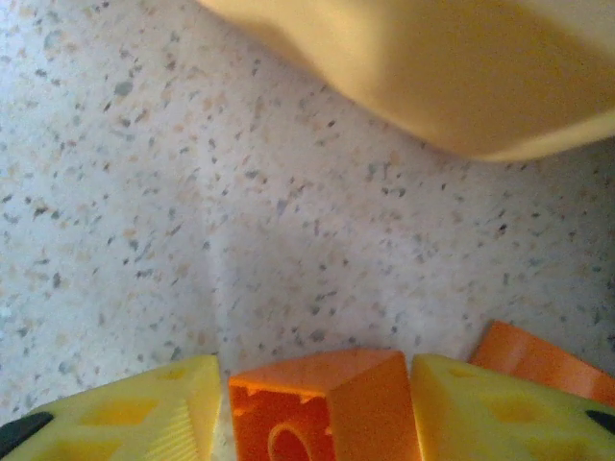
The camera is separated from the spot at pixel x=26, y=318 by 3.7 inches.
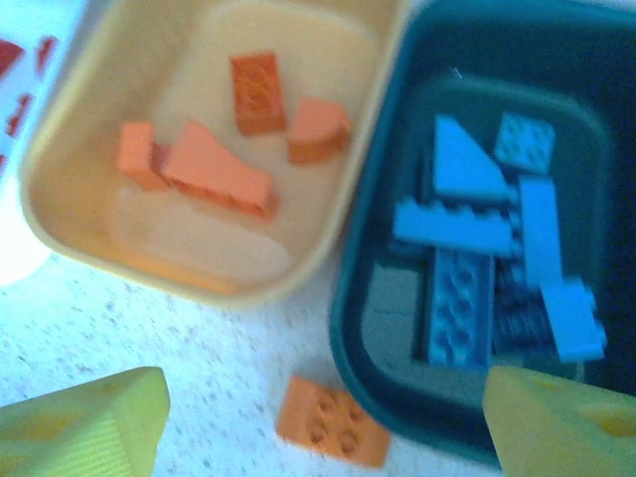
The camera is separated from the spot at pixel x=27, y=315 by 9.4 inches.
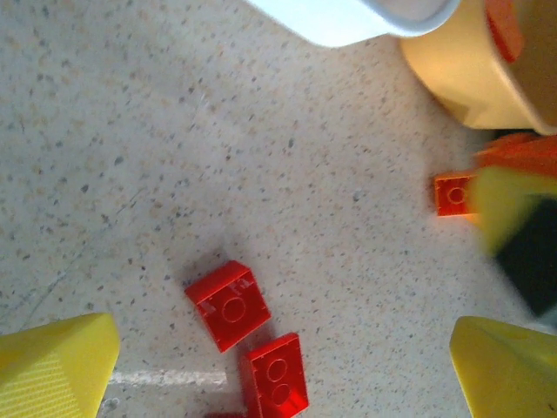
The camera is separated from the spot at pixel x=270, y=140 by 7.6 inches.
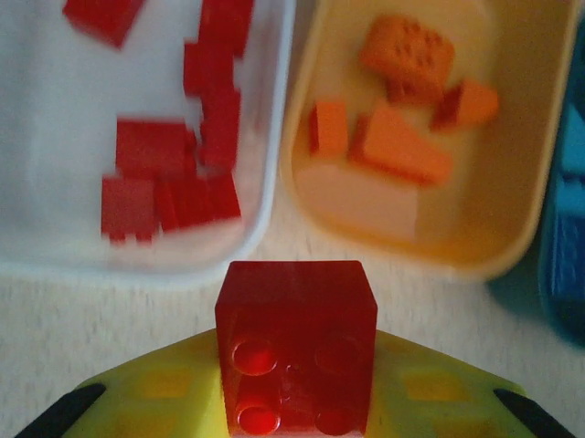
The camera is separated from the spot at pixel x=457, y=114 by 9.6 inches.
